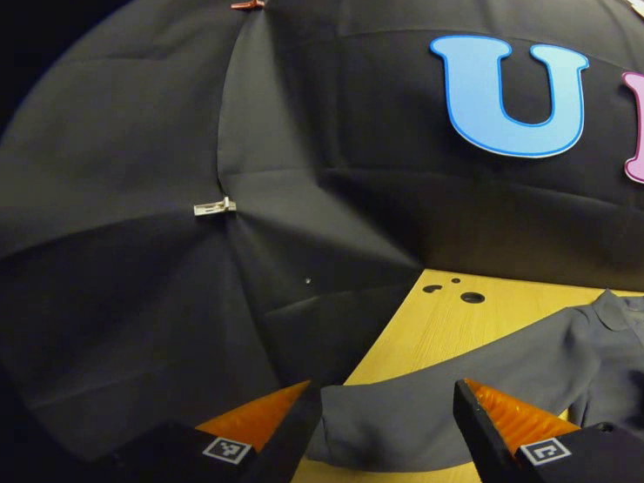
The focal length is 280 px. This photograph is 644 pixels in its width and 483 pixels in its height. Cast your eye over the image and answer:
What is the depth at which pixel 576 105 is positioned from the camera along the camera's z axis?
300mm

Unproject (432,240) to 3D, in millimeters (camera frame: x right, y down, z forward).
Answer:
(256, -5, 615)

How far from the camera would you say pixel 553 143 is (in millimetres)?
362

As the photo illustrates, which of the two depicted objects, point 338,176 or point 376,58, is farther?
point 338,176

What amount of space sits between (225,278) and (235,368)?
0.752ft

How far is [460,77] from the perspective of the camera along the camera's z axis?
15.78 inches

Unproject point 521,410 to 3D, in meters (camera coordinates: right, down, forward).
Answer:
(0.082, 0.085, 0.076)

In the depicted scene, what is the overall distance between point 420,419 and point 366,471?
0.092 m

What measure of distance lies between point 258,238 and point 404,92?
0.464m

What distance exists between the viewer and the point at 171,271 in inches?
19.33

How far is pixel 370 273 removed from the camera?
0.672 meters

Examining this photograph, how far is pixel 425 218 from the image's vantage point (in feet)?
1.942

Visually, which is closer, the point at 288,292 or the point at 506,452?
the point at 506,452

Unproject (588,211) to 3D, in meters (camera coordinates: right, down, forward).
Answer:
(0.536, -0.089, 0.374)

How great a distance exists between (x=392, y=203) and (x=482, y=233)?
219 millimetres

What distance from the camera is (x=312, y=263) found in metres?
0.656

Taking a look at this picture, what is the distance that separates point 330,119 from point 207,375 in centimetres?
68.3

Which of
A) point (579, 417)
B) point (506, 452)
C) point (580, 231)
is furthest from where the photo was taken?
point (580, 231)

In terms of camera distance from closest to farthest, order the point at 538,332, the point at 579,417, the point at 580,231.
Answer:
the point at 579,417
the point at 538,332
the point at 580,231

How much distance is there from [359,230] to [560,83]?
59.2 cm

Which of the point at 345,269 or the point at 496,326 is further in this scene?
the point at 345,269

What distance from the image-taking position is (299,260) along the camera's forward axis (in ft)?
2.128

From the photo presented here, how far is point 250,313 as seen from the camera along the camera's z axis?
1.980ft
